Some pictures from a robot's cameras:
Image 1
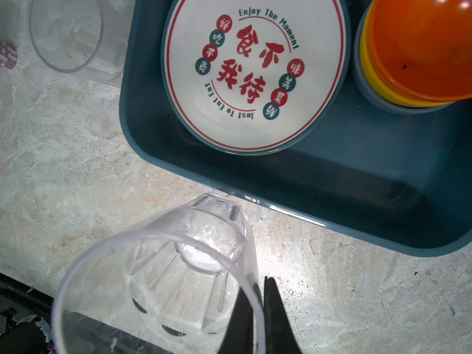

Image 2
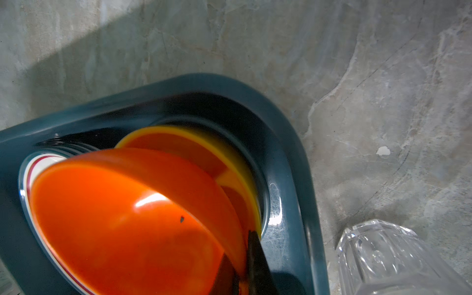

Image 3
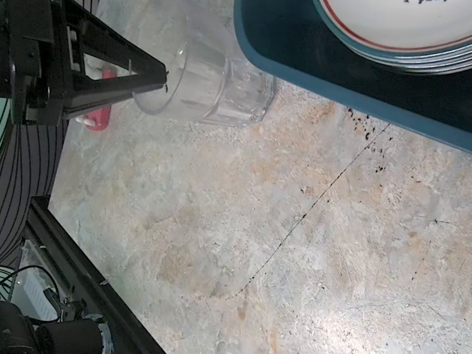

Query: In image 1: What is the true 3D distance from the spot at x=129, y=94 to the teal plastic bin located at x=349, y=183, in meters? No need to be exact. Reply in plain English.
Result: The 3D distance between the spot at x=129, y=94 and the teal plastic bin located at x=349, y=183 comes to 0.26 m.
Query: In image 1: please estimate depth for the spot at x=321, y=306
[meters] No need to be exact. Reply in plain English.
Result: From the look of it, the spot at x=321, y=306 is 0.26 m from the camera.
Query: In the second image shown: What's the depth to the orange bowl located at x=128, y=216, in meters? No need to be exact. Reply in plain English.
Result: The orange bowl located at x=128, y=216 has a depth from the camera of 0.12 m.
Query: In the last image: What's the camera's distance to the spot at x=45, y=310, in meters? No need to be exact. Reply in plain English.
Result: From the lens, the spot at x=45, y=310 is about 0.61 m away.
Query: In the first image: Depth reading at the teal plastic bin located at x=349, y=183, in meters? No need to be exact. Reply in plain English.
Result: The teal plastic bin located at x=349, y=183 has a depth from the camera of 0.23 m.
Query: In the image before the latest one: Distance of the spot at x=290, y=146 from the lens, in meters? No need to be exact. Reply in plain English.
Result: From the lens, the spot at x=290, y=146 is about 0.07 m away.
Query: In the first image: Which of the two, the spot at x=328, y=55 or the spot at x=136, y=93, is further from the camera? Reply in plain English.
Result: Checking the spot at x=328, y=55 against the spot at x=136, y=93, the farther from the camera turns out to be the spot at x=136, y=93.
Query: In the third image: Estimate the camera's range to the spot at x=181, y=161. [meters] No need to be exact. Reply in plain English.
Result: The camera sees the spot at x=181, y=161 at a depth of 0.42 m.
